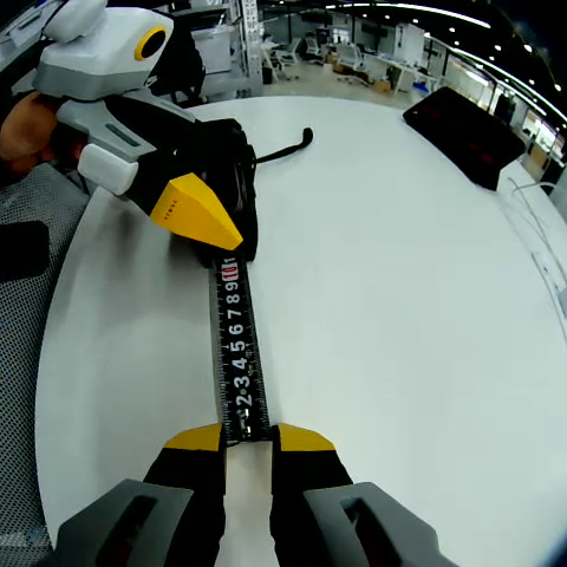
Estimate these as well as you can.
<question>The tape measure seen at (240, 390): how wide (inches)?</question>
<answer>Looks like 0.9 inches.</answer>
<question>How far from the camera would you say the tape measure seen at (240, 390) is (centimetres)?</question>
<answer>The tape measure seen at (240, 390) sits about 11.3 centimetres away.</answer>
